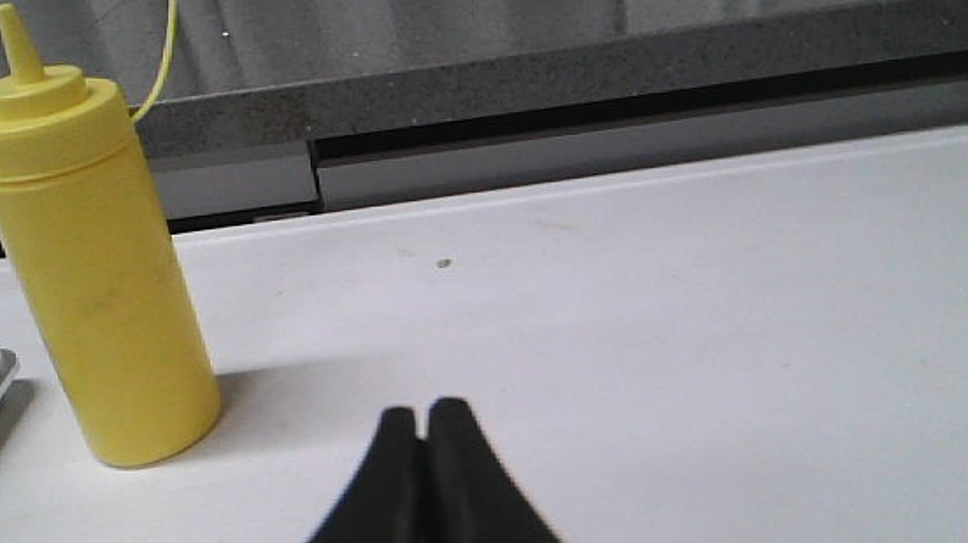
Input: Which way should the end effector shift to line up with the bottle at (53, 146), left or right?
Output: I'm going with left.
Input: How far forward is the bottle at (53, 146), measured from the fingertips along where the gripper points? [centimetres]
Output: The bottle at (53, 146): 21 cm.
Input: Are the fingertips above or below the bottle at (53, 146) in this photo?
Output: The fingertips appear below the bottle at (53, 146) in the photo.
